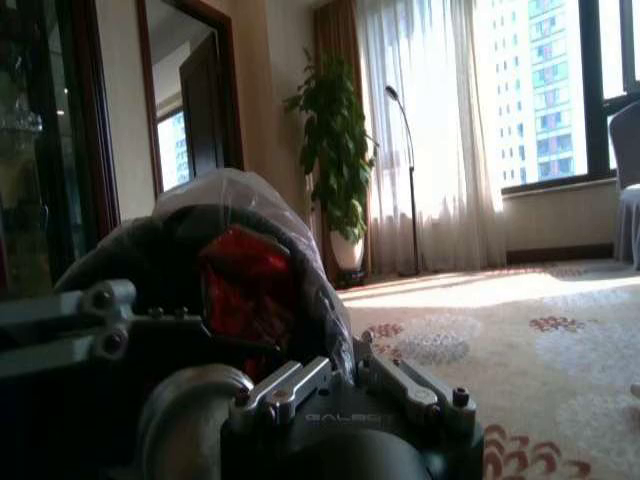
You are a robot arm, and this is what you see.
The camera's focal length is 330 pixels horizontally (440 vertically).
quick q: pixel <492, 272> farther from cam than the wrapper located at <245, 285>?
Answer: yes
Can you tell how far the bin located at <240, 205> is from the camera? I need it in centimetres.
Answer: 22 cm
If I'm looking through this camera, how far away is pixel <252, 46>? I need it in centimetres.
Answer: 300 cm
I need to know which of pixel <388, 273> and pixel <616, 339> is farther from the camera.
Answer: pixel <388, 273>
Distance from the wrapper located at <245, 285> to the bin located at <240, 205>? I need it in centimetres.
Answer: 4 cm
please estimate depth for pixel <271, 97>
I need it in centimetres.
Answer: 294 cm
